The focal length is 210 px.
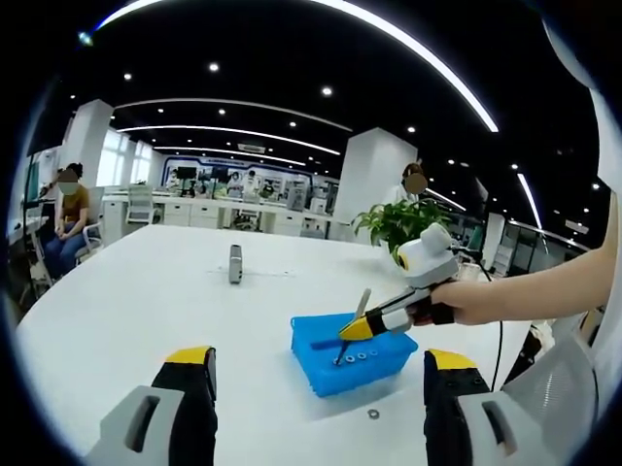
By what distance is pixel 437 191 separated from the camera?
14.891 ft

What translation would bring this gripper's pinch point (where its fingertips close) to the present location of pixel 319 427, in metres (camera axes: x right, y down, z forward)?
(-0.007, 0.134, 0.048)

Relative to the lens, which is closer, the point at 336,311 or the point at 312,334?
the point at 312,334

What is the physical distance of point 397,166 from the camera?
120.52 inches

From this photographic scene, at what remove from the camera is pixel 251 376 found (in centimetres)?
21.9

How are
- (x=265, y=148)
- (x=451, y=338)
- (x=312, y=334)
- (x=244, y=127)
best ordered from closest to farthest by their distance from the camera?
(x=312, y=334), (x=451, y=338), (x=244, y=127), (x=265, y=148)

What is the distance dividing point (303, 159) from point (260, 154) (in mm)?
1128

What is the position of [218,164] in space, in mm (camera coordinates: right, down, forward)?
(-2791, -2344, 4603)

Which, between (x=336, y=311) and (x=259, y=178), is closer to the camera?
(x=336, y=311)

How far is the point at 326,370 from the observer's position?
0.256 meters

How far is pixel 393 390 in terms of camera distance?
230 millimetres

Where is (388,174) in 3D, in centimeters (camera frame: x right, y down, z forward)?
(106.1, -126.7, 304.2)

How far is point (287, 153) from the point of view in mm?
4790

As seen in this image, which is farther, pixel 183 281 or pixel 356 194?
pixel 356 194

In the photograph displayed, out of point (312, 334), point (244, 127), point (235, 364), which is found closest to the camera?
point (235, 364)

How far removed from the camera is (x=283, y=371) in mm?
243

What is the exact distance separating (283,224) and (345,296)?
228.9 centimetres

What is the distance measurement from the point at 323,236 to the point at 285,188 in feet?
6.650

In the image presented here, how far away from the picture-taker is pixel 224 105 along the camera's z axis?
2.769m

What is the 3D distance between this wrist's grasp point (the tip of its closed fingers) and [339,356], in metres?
0.192

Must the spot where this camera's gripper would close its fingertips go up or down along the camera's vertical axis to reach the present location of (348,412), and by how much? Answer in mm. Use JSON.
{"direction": "down", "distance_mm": 134}

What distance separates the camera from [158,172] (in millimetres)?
4524

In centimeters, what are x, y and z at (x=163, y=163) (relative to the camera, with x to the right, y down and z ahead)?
(-497.5, -278.0, 452.9)

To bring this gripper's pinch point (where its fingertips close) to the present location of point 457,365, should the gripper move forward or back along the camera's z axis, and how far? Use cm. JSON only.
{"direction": "back", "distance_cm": 4.0}

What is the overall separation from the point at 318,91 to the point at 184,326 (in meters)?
3.298

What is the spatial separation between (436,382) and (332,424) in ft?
0.560

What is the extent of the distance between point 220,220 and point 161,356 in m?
2.603
